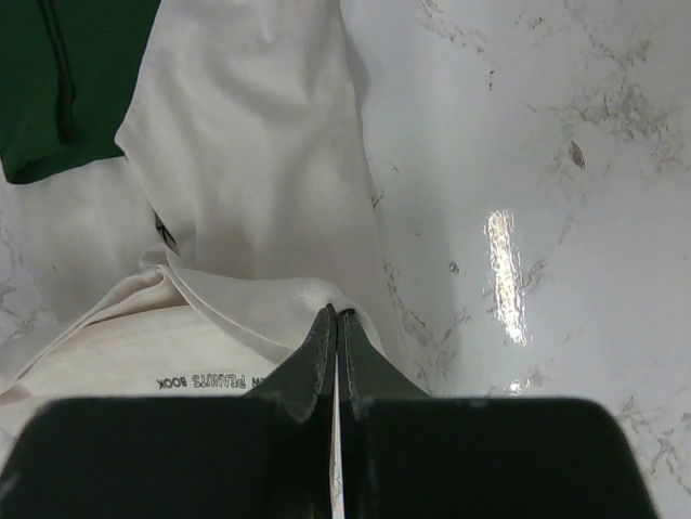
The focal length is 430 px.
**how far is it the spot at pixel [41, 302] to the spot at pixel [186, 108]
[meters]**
0.183

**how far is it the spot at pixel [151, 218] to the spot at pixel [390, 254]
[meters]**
0.144

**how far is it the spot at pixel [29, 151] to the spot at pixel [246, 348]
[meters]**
0.174

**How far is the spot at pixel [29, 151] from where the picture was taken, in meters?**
0.238

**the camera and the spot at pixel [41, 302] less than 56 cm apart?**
Yes

